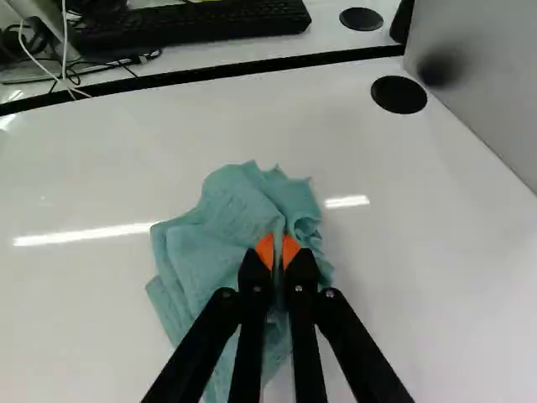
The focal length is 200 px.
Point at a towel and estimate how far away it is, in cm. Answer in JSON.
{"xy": [221, 238], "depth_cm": 19.3}
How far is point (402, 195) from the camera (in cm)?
25.7
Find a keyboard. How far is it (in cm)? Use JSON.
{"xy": [193, 23], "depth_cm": 36.2}
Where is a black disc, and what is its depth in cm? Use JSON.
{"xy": [398, 95], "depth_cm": 32.5}
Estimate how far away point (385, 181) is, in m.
0.265
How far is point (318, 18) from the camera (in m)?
0.410
